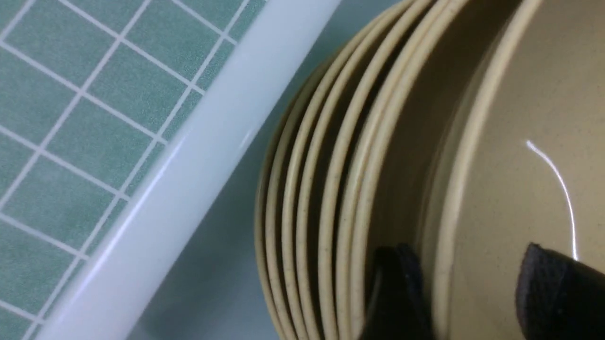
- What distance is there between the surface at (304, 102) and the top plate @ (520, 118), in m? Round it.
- about 0.12 metres
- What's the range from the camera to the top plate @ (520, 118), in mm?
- about 207 millimetres
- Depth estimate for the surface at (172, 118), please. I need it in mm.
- about 268 millimetres
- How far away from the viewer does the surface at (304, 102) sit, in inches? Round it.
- about 6 inches
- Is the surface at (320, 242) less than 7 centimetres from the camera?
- no
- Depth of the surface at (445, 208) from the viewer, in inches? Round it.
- about 4 inches
